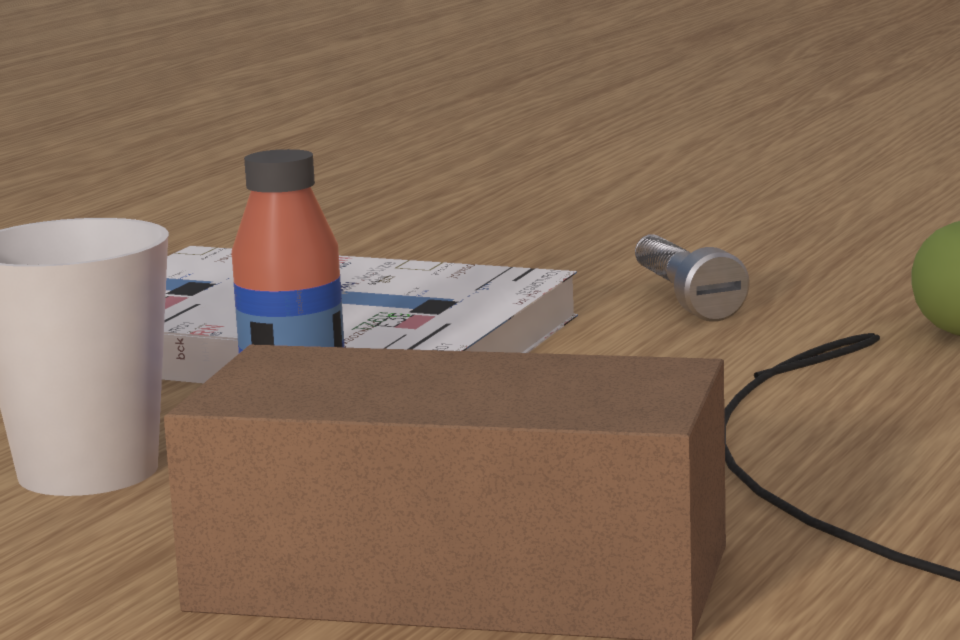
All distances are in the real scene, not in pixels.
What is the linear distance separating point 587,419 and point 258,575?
13.7cm

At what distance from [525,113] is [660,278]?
55.4 centimetres

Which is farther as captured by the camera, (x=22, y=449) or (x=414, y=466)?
(x=22, y=449)

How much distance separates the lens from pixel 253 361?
0.836 metres

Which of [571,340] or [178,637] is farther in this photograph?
[571,340]

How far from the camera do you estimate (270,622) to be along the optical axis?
2.572 feet

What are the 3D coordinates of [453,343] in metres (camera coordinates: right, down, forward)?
(-0.013, 0.011, 1.035)

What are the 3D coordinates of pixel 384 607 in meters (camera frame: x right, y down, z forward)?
(-0.035, 0.104, 0.775)

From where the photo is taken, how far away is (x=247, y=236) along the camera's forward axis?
92.9 cm

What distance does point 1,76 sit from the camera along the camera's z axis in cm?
207.7

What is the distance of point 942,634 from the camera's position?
75.0cm

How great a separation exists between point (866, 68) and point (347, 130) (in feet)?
1.622

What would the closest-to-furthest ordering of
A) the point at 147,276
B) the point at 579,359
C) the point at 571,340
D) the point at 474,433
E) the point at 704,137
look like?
the point at 474,433 < the point at 579,359 < the point at 147,276 < the point at 571,340 < the point at 704,137

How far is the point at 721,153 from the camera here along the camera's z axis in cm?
157.4

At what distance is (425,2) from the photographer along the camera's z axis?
2.487m

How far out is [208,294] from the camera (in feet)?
3.754

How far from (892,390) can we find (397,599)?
1.113 ft
